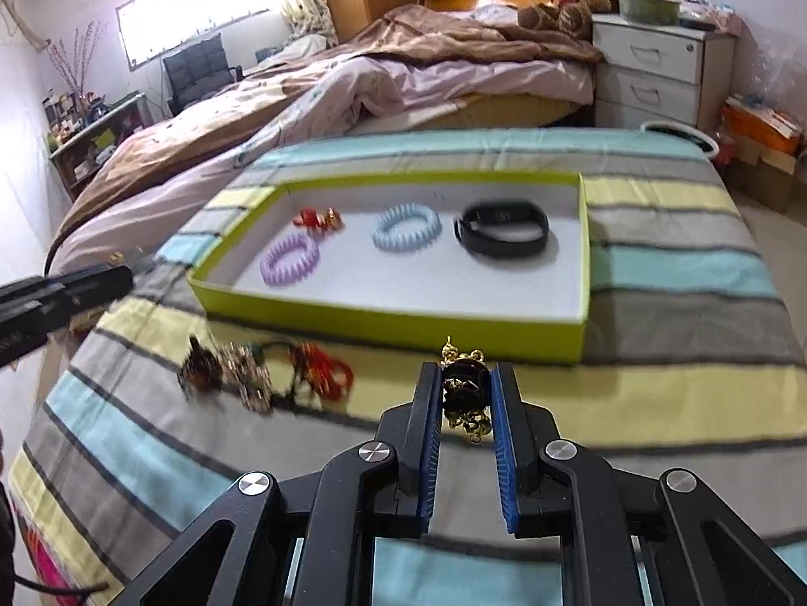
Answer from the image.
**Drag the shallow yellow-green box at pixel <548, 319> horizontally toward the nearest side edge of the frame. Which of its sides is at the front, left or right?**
right

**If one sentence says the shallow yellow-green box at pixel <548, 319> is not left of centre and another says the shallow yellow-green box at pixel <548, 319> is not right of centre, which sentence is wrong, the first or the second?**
the second

